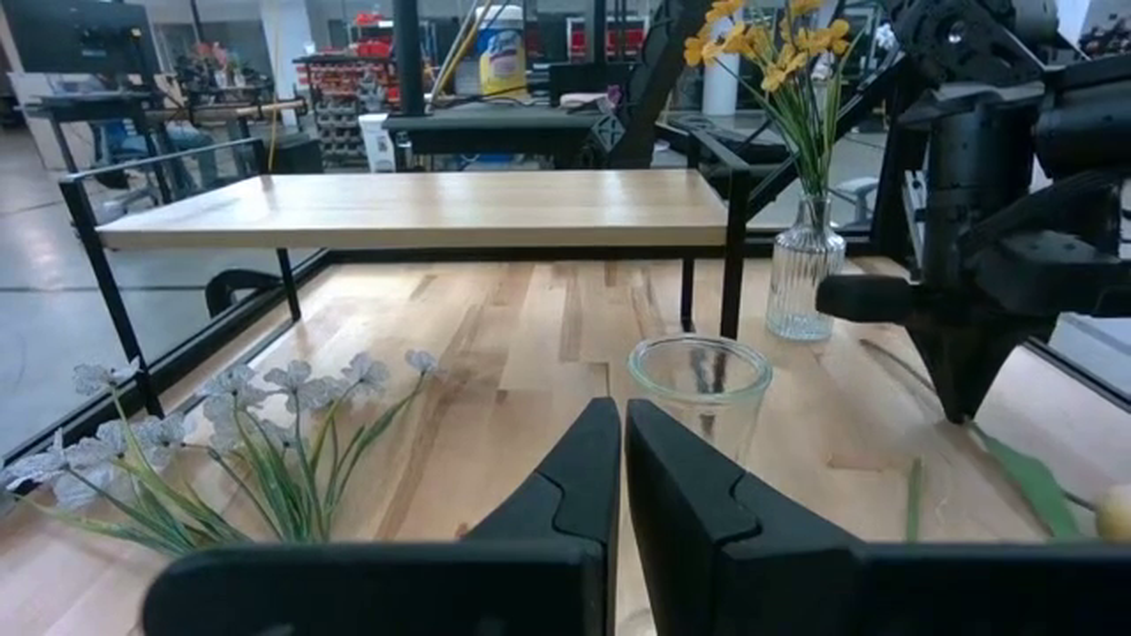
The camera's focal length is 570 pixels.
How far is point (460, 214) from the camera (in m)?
0.504
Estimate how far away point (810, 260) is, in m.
0.513
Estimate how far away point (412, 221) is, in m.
0.479
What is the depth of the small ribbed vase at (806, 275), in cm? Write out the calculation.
Actual span: about 12.8 cm
Opposite edges: (799, 339), (815, 198)
Span in the image = sqrt((815 - 799)^2 + (339 - 198)^2) = 142 px
Depth = focal length * actual span / span in the image = 570 * 12.8 / 142 = 51.4 cm
